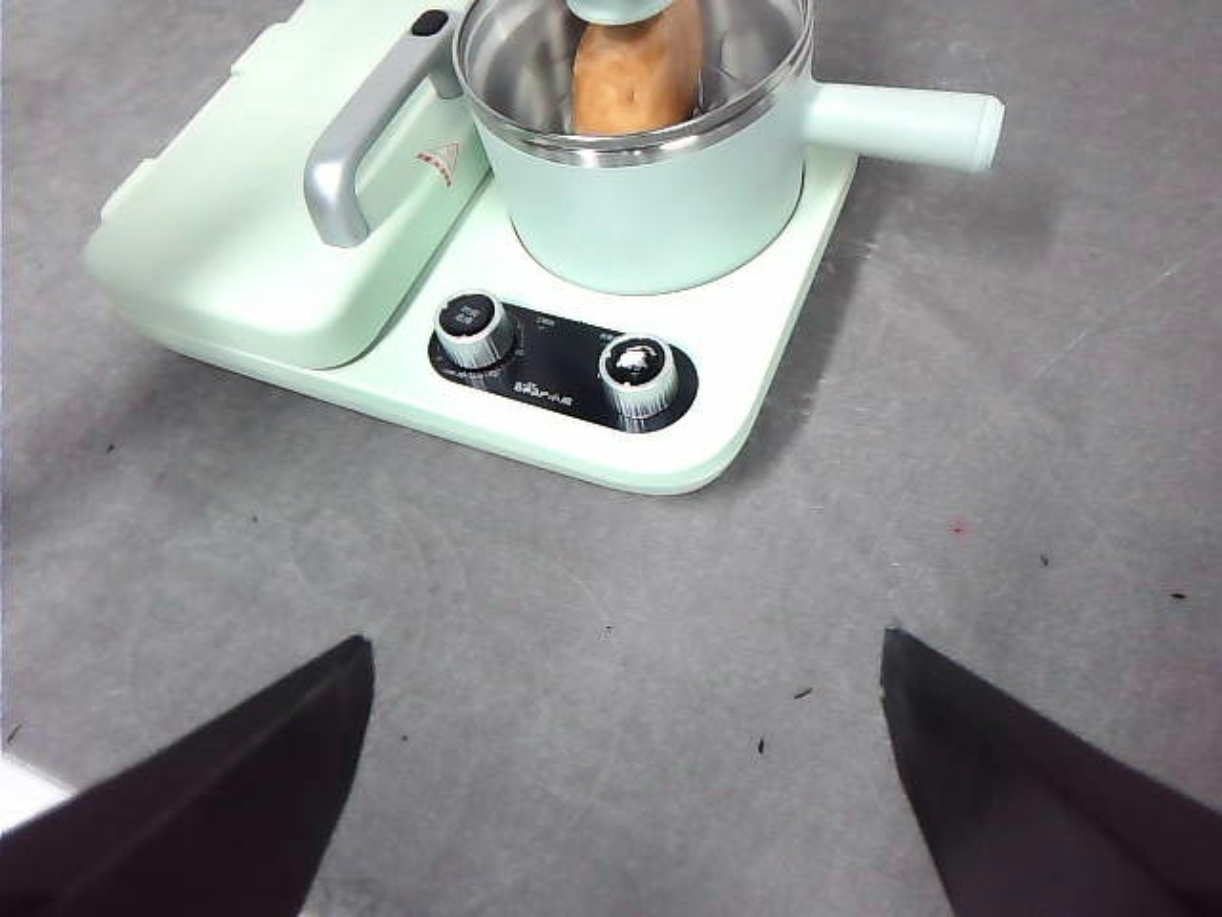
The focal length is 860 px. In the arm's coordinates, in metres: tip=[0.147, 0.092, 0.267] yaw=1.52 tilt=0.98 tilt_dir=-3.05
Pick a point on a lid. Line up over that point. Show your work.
Lid: pixel (210, 253)
Where the gripper would land: (760, 898)
Offset right in the image ≈ -0.238 m
Offset up in the image ≈ 0.274 m
Image right, in the arm's axes = (cos(yaw), sin(yaw)) = (cos(1.52), sin(1.52)) = (0.051, 0.999)
Image up, in the arm's axes = (-sin(yaw), cos(yaw)) = (-0.999, 0.051)
Move = offset right · image right + offset up · image up = -0.238 · (0.051, 0.999) + 0.274 · (-0.999, 0.051) = (-0.286, -0.224) m
Target = tip + move = (0.147, 0.092) + (-0.286, -0.224) = (-0.139, -0.132) m
Length of the move = √((-0.286)² + (-0.224)²) = 0.363 m
Lined up to begin with (within 0.02 m)? 0.363 ≥ 0.02, so no
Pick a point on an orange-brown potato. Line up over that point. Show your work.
Orange-brown potato: pixel (634, 71)
Where the gripper would land: (760, 898)
Offset right in the image ≈ -0.020 m
Offset up in the image ≈ 0.308 m
Image right, in the arm's axes = (cos(yaw), sin(yaw)) = (cos(1.52), sin(1.52)) = (0.051, 0.999)
Image up, in the arm's axes = (-sin(yaw), cos(yaw)) = (-0.999, 0.051)
Move = offset right · image right + offset up · image up = -0.020 · (0.051, 0.999) + 0.308 · (-0.999, 0.051) = (-0.309, -0.004) m
Target = tip + move = (0.147, 0.092) + (-0.309, -0.004) = (-0.162, 0.088) m
Length of the move = √((-0.309)² + (-0.004)²) = 0.309 m
Lined up to begin with (within 0.02 m)? 0.309 ≥ 0.02, so no
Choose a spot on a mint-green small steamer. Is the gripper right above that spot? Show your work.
Mint-green small steamer: pixel (655, 211)
Where the gripper would land: (760, 898)
Offset right in the image ≈ -0.016 m
Offset up in the image ≈ 0.250 m
Image right, in the arm's axes = (cos(yaw), sin(yaw)) = (cos(1.52), sin(1.52)) = (0.051, 0.999)
Image up, in the arm's axes = (-sin(yaw), cos(yaw)) = (-0.999, 0.051)
Move = offset right · image right + offset up · image up = -0.016 · (0.051, 0.999) + 0.250 · (-0.999, 0.051) = (-0.251, -0.003) m
Target = tip + move = (0.147, 0.092) + (-0.251, -0.003) = (-0.104, 0.089) m
Length of the move = √((-0.251)² + (-0.003)²) = 0.251 m
Lined up (within 0.02 m)? 0.251 ≥ 0.02, so no
